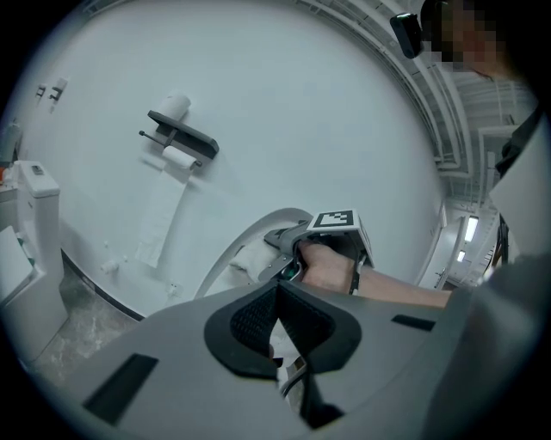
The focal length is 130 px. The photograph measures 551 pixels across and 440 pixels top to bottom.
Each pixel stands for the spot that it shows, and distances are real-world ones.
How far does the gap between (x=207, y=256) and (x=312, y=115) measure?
0.764m

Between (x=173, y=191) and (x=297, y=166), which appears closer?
(x=173, y=191)

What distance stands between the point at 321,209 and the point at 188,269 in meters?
0.642

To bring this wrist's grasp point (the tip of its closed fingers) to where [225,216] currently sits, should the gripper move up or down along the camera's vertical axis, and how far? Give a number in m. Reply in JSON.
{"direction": "up", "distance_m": 0.065}

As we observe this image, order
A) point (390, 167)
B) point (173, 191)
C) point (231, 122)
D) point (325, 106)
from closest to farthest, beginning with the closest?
1. point (173, 191)
2. point (231, 122)
3. point (325, 106)
4. point (390, 167)

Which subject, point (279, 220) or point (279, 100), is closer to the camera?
point (279, 220)

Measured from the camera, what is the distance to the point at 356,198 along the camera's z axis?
62.0 centimetres

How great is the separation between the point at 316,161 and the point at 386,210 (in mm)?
615

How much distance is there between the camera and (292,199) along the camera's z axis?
20.75 inches

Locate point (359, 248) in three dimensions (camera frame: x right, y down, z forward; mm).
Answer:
(108, 39, 150)

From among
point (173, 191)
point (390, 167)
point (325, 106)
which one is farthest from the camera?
point (390, 167)

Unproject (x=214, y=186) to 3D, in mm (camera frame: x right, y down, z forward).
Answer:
(-227, -119, 444)

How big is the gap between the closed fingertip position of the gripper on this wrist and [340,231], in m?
0.089

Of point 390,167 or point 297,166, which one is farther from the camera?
point 390,167

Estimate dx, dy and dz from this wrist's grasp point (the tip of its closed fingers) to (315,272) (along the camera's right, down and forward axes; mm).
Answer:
(39, 12, 37)

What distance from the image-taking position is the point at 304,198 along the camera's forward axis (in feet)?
1.775

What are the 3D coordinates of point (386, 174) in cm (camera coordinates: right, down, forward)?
(71.2, -28.7, 66.4)

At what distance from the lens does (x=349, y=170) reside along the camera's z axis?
579 mm

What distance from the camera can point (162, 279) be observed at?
17.41 inches

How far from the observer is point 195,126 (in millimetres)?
379

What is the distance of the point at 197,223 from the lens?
0.450 meters

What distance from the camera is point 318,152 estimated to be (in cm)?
52.0

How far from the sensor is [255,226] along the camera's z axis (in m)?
0.327

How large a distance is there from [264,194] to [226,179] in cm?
15.4

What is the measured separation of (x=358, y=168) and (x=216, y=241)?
2.512 ft

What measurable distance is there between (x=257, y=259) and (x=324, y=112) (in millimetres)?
690

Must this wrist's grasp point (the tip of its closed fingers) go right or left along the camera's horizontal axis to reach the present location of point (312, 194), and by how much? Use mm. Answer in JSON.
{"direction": "right", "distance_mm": 147}
